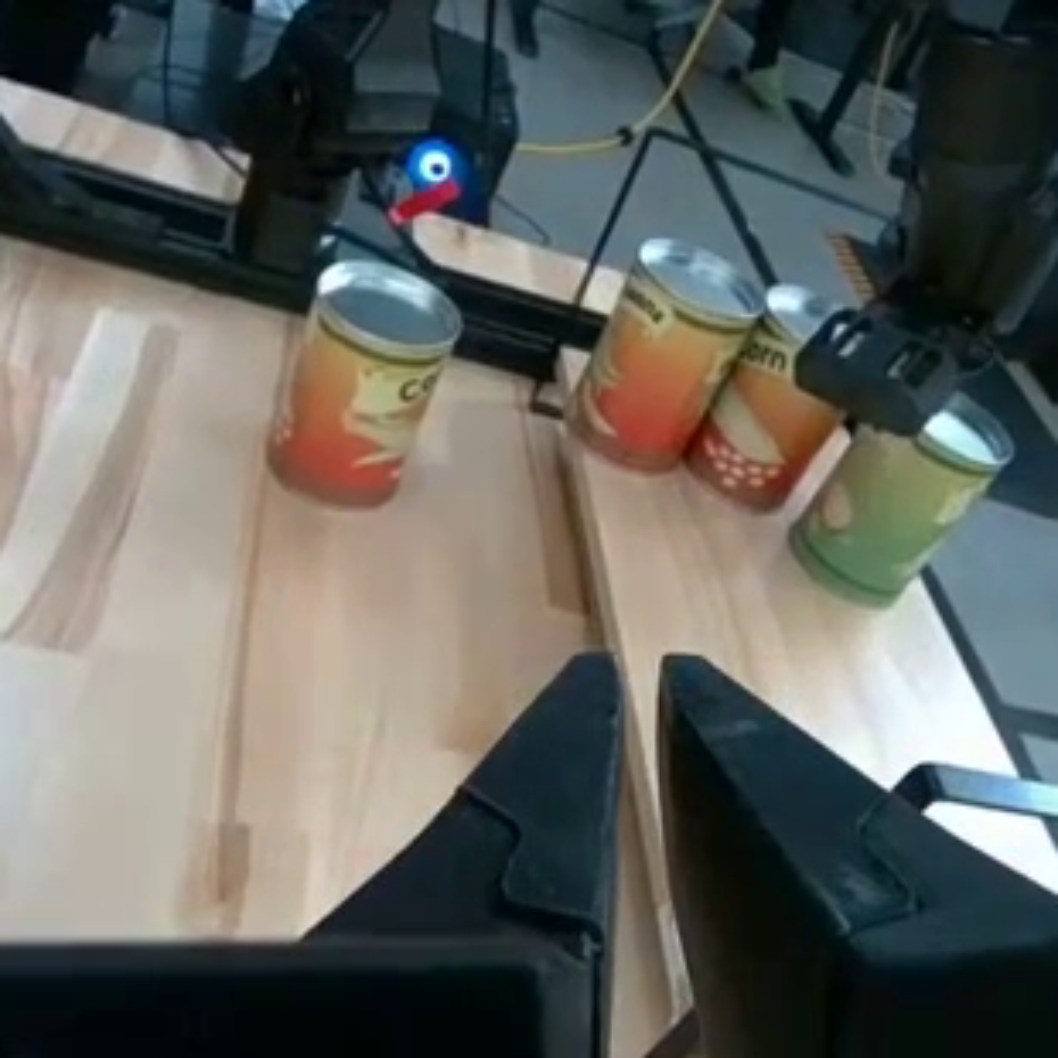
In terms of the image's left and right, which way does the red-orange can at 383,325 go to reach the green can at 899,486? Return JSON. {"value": "right"}
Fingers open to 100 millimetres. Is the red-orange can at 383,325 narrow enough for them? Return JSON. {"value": true}
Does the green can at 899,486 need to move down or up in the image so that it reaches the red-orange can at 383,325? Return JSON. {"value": "up"}
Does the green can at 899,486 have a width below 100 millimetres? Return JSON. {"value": true}
